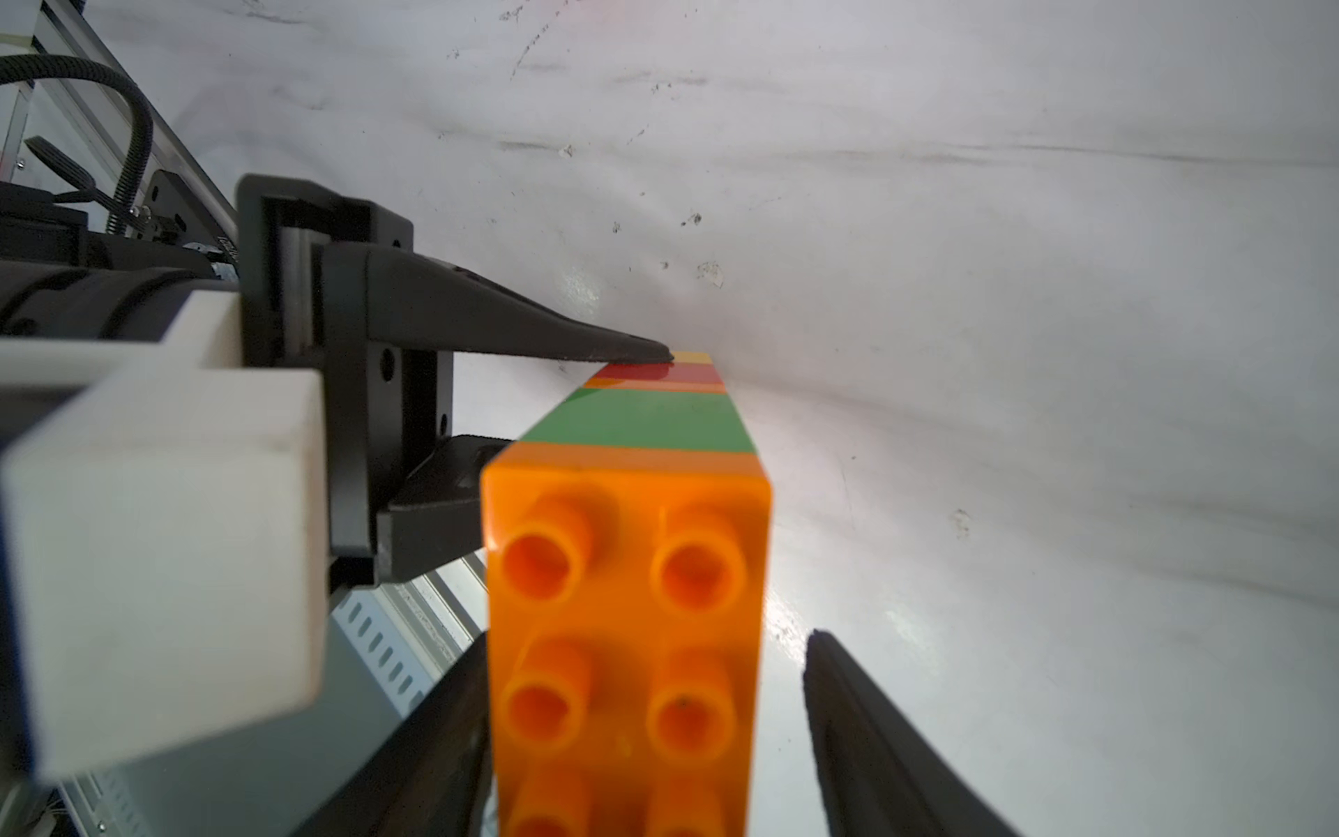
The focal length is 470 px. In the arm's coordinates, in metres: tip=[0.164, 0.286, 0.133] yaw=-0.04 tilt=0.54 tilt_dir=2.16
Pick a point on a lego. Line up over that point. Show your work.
Lego: at (630, 635)
Going straight down, the gripper lands at: (657, 668)
Offset right in the image ≈ 0.008 m (measured parallel to the ground, though from here the point appears left of the landing spot)
Offset up in the image ≈ 0.024 m
Image right, in the arm's axes = (cos(yaw), sin(yaw)) = (cos(-0.04), sin(-0.04)) = (0.999, -0.040)
Image up, in the arm's axes = (-sin(yaw), cos(yaw)) = (0.040, 0.999)
Move = offset right × image right + offset up × image up = 0.008 × (0.999, -0.040) + 0.024 × (0.040, 0.999) = (0.009, 0.024) m
Goal = tip + move = (0.164, 0.286) + (0.009, 0.024) = (0.173, 0.310) m
Length of the move = √(0.009² + 0.024²) = 0.026 m
Lined up before moving (within 0.02 m)? 0.026 ≥ 0.02, so no
